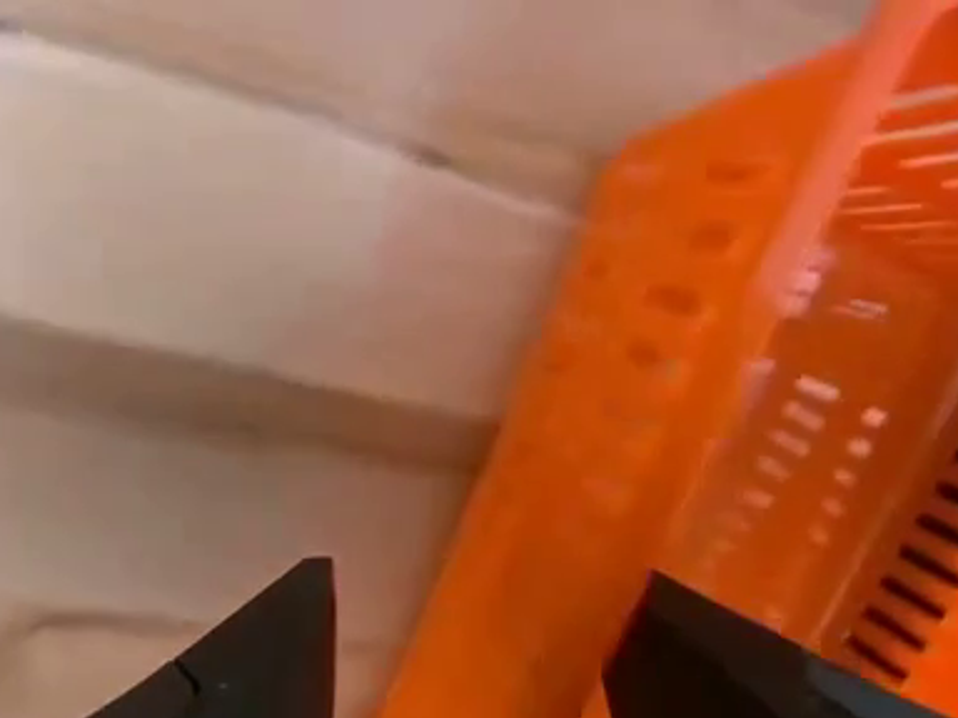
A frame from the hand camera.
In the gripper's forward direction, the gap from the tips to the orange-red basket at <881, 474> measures 58mm.
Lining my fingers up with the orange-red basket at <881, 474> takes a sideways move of 89mm right.
